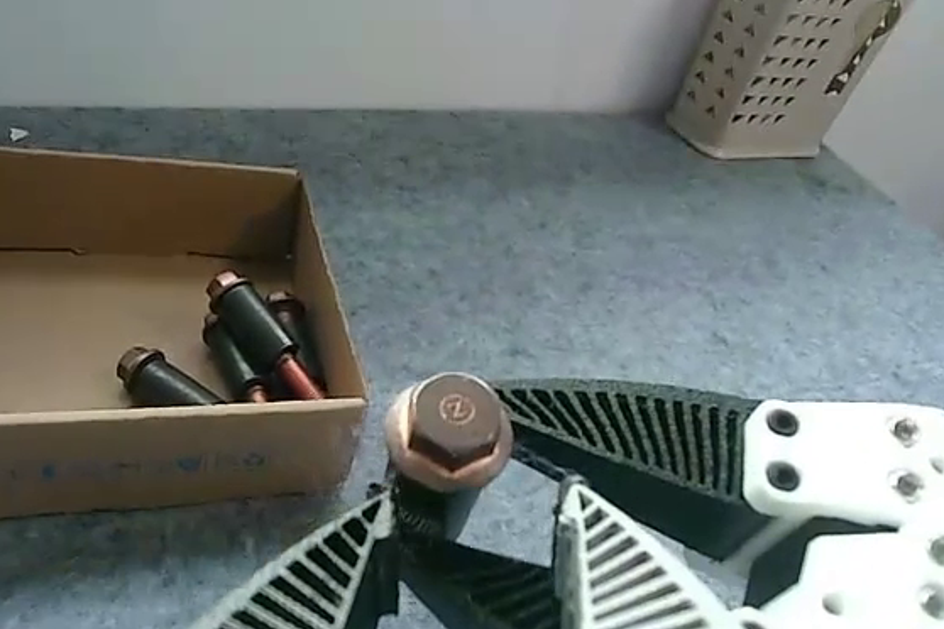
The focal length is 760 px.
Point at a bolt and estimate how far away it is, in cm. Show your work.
Location: (455, 415)
Opposite edges: (455, 374), (455, 470)
Span in pixels = 470 - 374 = 96 px
True span: about 1.6 cm
Distance from the camera = focal length * true span / span in pixels = 760 * 1.6 / 96 = 12.7 cm
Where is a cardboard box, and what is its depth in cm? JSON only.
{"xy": [49, 262], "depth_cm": 34.3}
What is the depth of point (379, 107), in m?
0.54
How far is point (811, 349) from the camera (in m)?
0.44
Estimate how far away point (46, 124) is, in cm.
41.7
